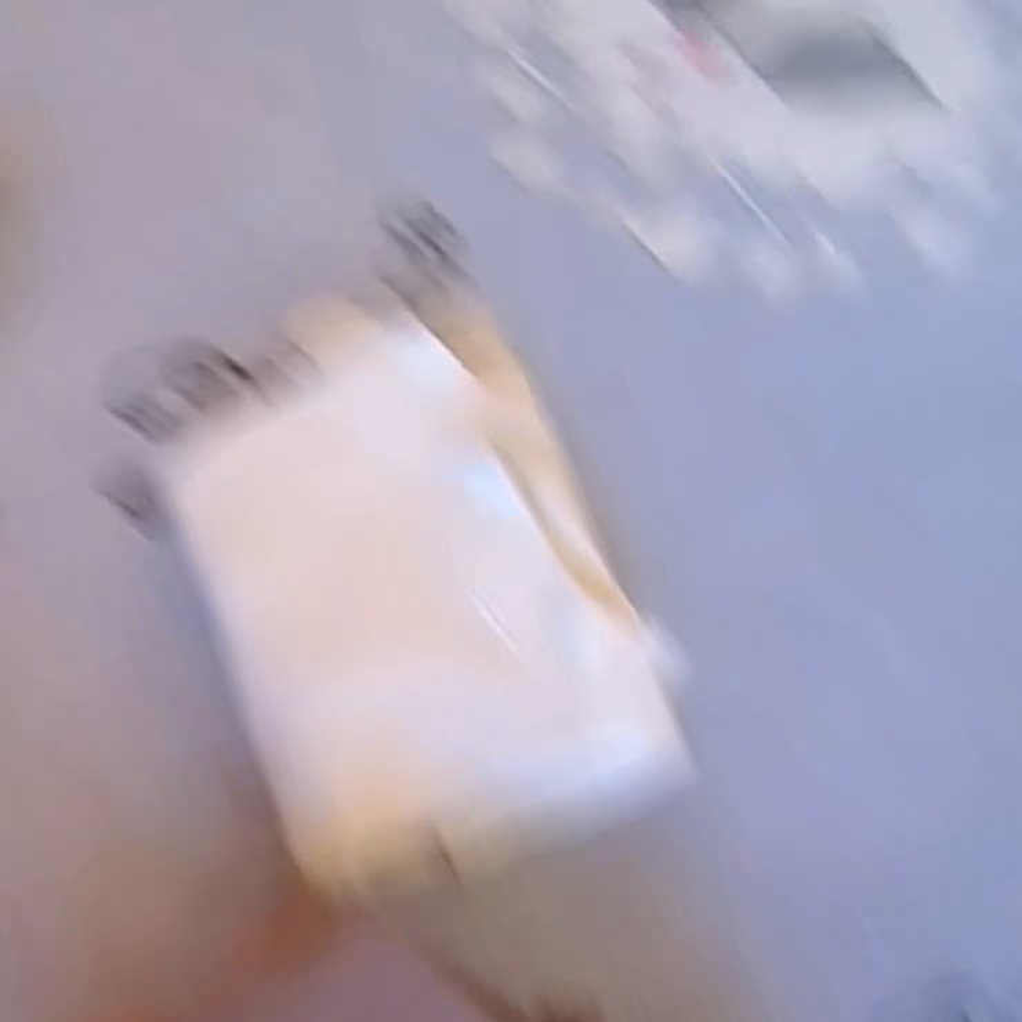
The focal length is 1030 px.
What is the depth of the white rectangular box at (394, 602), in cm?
60.0
